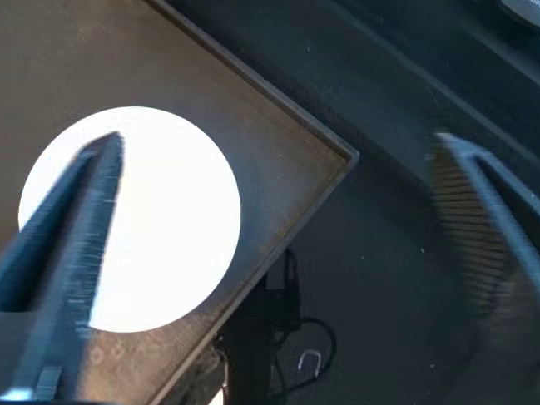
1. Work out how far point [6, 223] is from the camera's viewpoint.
33.1 centimeters
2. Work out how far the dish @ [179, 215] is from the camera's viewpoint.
30.4 centimeters
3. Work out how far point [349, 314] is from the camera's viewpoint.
33.8 centimeters
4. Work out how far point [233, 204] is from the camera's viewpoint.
29.9 centimeters
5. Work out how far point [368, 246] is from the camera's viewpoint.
34.4 centimeters
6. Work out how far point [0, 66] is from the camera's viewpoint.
34.6 centimeters
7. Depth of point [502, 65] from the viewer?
36.4 centimeters
